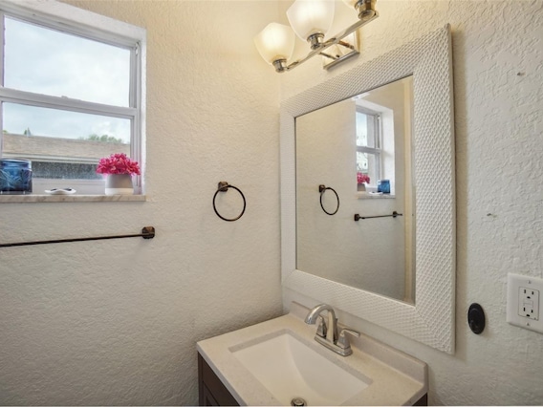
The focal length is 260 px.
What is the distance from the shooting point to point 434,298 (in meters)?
0.79

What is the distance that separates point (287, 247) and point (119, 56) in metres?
1.17

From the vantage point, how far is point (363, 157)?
1.04 m

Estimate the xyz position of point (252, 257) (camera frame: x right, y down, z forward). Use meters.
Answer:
(-0.09, 0.27, 1.30)

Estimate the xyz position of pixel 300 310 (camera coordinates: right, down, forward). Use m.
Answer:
(0.14, 0.51, 1.27)

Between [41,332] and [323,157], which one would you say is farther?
[323,157]

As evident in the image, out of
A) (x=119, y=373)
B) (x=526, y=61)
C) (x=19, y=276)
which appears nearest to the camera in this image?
(x=526, y=61)

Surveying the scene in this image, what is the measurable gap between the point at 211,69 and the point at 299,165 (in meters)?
0.60

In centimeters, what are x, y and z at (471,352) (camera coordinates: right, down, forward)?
(55, 41, 73)

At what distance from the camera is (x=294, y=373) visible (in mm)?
1073

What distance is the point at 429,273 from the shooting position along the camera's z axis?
31.5 inches

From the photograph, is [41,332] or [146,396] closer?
[41,332]

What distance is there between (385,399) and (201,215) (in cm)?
91

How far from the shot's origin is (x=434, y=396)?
81cm

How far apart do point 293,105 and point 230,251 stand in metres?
0.76

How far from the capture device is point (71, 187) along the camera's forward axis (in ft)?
3.45

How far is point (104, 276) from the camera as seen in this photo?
38.0 inches

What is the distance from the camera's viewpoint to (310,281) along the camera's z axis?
1.20m

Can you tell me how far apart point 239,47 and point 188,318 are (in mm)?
1280

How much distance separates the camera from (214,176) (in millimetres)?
1189

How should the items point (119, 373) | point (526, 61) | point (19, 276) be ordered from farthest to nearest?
point (119, 373), point (19, 276), point (526, 61)

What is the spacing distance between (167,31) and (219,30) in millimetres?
243
